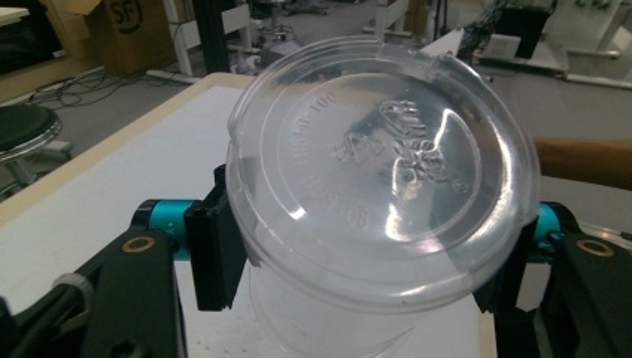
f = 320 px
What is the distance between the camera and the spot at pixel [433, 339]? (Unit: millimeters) That's 270 millimeters.
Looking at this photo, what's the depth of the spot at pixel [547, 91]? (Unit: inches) 92.4 inches or so.
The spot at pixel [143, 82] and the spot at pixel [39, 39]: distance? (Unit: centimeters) Roughly 67.6 centimeters.
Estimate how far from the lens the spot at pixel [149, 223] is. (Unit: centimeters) The camera is 8.5 centimeters from the spot at pixel [149, 223].
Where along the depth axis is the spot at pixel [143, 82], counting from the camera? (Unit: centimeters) Looks like 228.8 centimeters.
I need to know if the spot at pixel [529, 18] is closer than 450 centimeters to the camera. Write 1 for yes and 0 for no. 1
